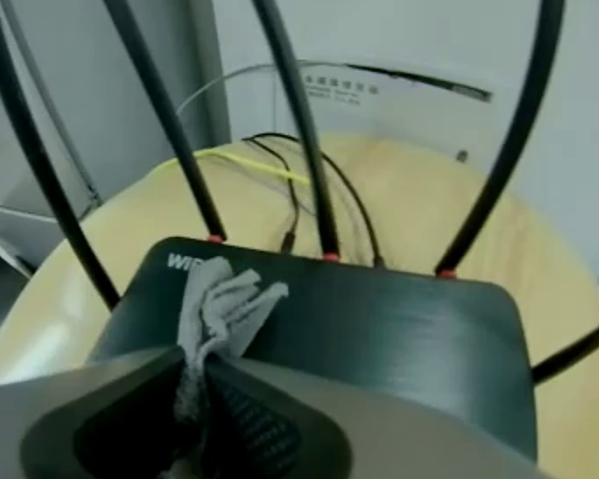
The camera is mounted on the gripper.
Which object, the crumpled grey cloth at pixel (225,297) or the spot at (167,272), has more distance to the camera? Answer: For the crumpled grey cloth at pixel (225,297) versus the spot at (167,272), the deeper object is the spot at (167,272).
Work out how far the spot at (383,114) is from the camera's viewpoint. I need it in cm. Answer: From the lens, the spot at (383,114) is about 37 cm away.
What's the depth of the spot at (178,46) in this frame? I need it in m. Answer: The distance between the lens and the spot at (178,46) is 0.46 m.
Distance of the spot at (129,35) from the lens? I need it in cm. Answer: Seen from the camera, the spot at (129,35) lies at a depth of 8 cm.
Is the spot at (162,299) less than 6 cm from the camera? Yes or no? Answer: no
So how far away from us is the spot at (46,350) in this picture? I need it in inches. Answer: The spot at (46,350) appears at a camera distance of 5 in.
